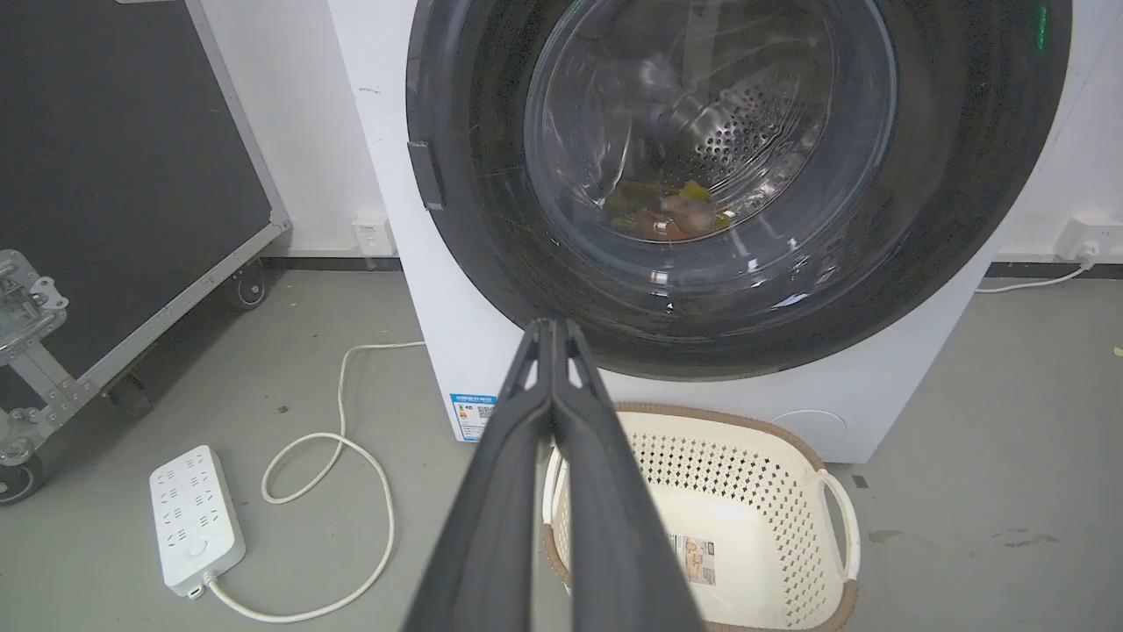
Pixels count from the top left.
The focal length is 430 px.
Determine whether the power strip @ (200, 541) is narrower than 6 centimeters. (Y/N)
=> N
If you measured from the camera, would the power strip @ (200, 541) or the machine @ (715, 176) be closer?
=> the machine
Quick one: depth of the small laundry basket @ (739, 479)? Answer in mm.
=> about 577 millimeters
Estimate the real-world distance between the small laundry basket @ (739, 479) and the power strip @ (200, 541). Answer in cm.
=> about 75 centimeters
